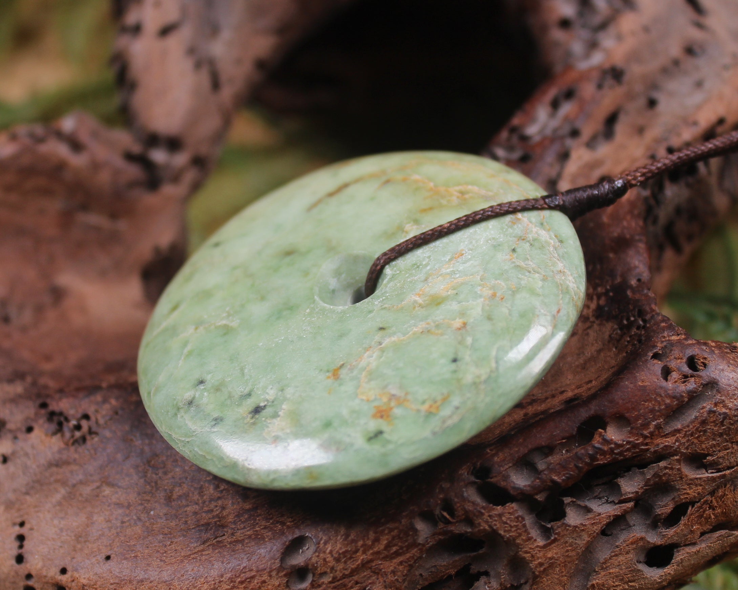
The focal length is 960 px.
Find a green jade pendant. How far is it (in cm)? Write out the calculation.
Pixel: (374, 355)
Edge pixels: (145, 406), (573, 237)
Apparent size = √((573 − 145)² + (406 − 237)²) = 460 px
Physical size ≈ 4.5 cm
Depth = focal length × physical size / apparent size = 960 × 4.5 / 460 = 9.4 cm
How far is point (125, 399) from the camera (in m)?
0.112
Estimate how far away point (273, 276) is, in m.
0.102
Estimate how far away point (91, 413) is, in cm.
11.1
